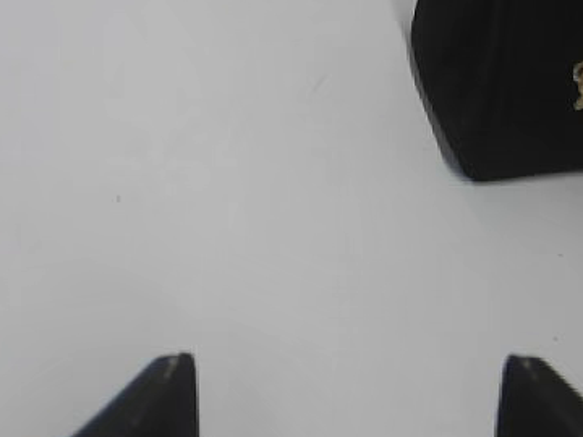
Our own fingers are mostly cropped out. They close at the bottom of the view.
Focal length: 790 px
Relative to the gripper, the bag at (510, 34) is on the right.
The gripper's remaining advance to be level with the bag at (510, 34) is 12.0 inches.
